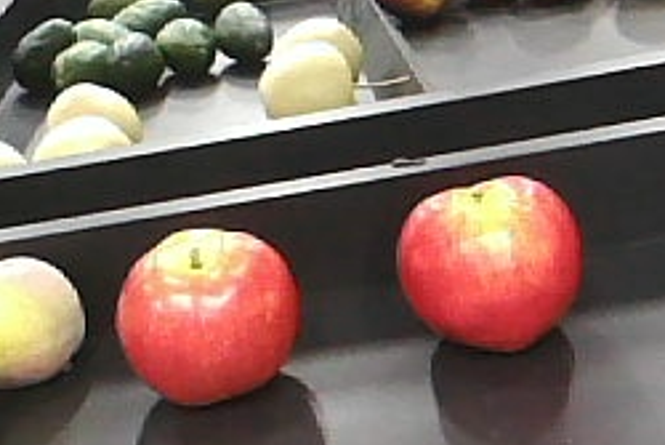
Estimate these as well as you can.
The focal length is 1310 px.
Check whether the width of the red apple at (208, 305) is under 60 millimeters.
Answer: Nope
